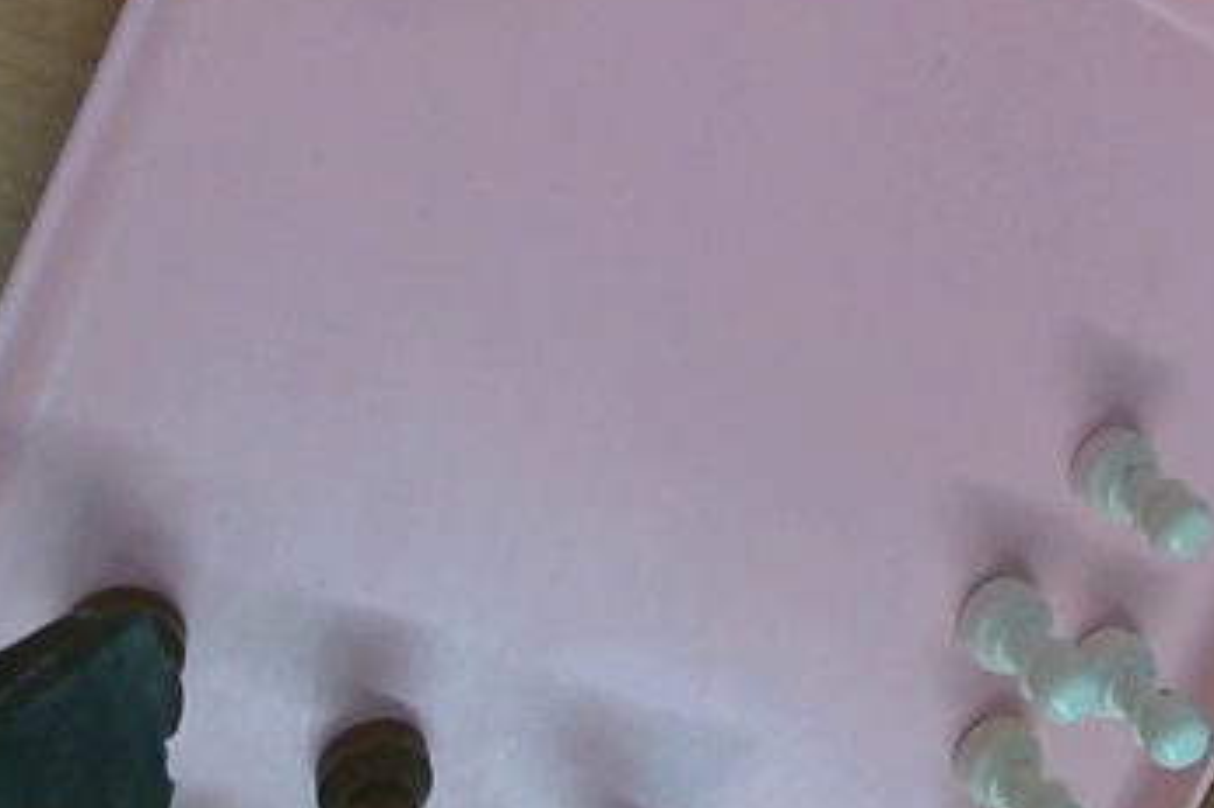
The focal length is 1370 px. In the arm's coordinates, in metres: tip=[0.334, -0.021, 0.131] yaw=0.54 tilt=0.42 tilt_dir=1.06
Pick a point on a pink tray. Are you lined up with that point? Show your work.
Pink tray: at (634, 190)
Going straight down, the gripper lands at: (513, 277)
Error right in the picture ≈ 0.018 m
Error up in the picture ≈ 0.011 m
Picture right, in the arm's axes = (cos(yaw), sin(yaw)) = (cos(0.54), sin(0.54)) = (0.858, 0.514)
Picture up, in the arm's axes = (-sin(yaw), cos(yaw)) = (-0.514, 0.858)
Move = error right · picture right + error up · picture up = 0.018 · (0.858, 0.514) + 0.011 · (-0.514, 0.858) = (0.010, 0.019) m
Target = tip + move = (0.334, -0.021) + (0.010, 0.019) = (0.344, -0.002) m
Length of the move = √(0.010² + 0.019²) = 0.021 m
Lined up (within 0.02 m)? 0.021 ≥ 0.02, so no
